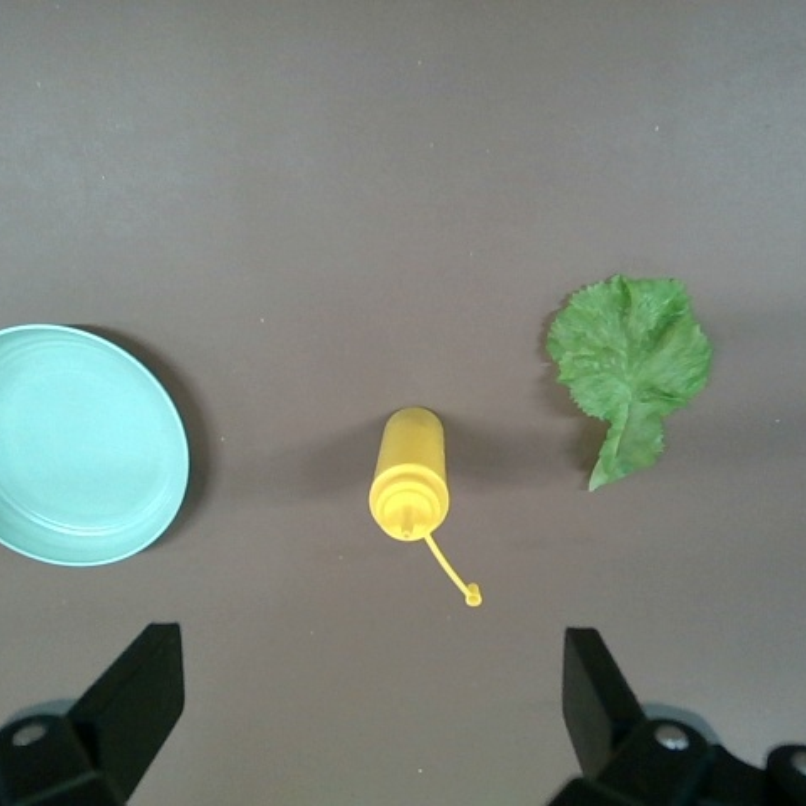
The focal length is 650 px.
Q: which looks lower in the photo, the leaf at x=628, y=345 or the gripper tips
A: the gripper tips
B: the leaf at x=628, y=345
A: A
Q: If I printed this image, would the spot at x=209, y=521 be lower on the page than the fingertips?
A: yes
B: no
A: B
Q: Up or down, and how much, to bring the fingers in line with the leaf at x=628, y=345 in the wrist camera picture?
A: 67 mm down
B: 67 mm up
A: B
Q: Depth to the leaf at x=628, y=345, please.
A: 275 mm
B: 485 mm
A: B
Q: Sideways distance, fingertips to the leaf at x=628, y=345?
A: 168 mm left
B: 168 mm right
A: B
